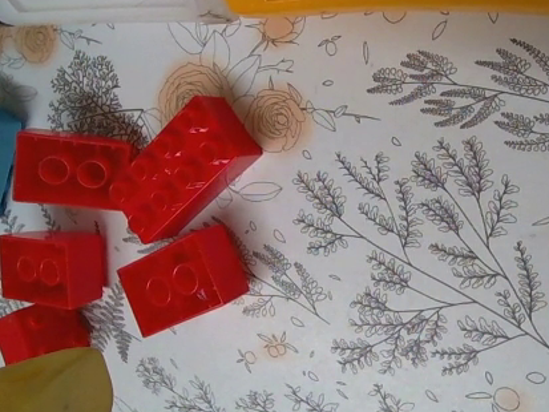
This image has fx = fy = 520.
Q1. Which direction, right or left in the image, do you nudge the small red lego at (192, 277) to move it farther from the long red lego at (71, 170)?
Options: right | left
A1. right

Q2. Mirror the photo across its vertical centre line. From the small red lego at (192, 277), which way is the long red lego at (71, 170) now, right or left?
Options: right | left
A2. right

